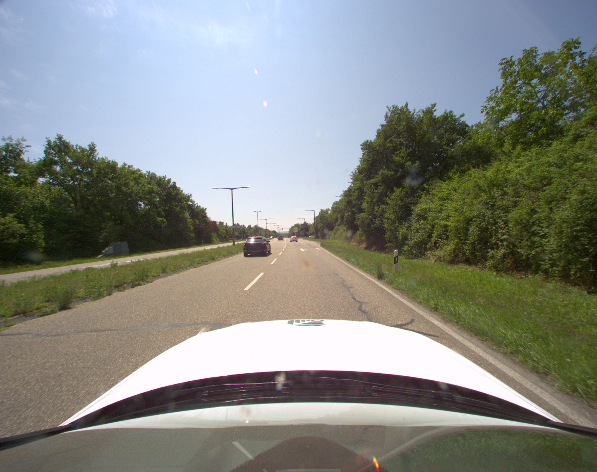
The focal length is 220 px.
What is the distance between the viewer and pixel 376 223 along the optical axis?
19.2m

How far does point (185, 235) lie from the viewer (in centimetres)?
4326

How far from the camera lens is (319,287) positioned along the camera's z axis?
643 cm

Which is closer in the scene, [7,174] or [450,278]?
[450,278]

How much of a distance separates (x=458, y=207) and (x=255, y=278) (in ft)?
31.4

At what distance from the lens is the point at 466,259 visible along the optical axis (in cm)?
1012

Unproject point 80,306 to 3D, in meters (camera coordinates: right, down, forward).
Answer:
(-5.18, 1.65, 5.21)

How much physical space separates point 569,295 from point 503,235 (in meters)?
4.01

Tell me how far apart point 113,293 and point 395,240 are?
1628 centimetres

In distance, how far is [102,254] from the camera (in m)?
21.4

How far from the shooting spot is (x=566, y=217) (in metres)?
5.76

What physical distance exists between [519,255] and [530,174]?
2.98 metres

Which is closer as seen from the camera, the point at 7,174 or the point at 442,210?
the point at 442,210

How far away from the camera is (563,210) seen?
572cm

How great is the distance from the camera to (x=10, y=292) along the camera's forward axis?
5927 millimetres

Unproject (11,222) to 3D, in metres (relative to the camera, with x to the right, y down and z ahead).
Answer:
(-21.60, -0.92, 16.55)

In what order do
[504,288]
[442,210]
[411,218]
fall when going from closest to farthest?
[504,288] → [442,210] → [411,218]

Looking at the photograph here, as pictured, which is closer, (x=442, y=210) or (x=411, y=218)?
(x=442, y=210)

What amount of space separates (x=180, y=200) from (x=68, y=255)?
23.4 m

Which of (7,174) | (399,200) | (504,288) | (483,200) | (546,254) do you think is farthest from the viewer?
(7,174)

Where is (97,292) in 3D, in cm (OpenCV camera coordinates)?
(-552, 153, 601)

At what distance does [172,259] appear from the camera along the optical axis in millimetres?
14232

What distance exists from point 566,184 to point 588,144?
2176mm
